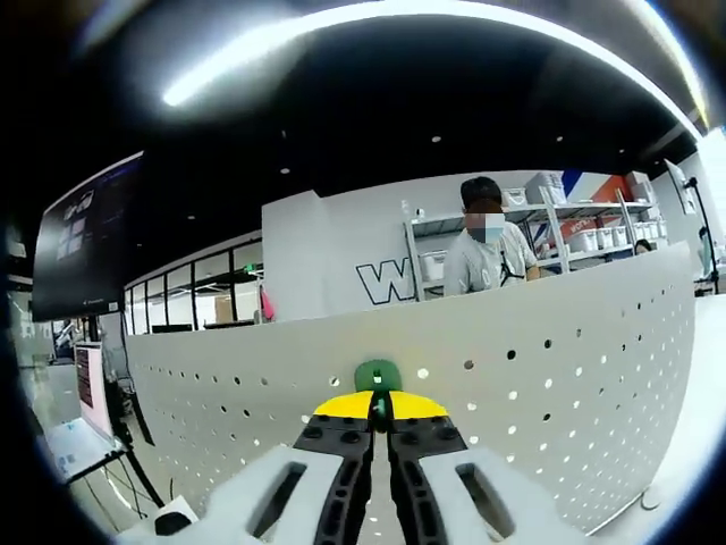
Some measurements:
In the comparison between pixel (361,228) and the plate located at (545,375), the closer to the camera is the plate located at (545,375).
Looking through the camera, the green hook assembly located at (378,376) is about 5 inches away.
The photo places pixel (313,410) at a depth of 5 inches.
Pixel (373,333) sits 5 inches from the camera.
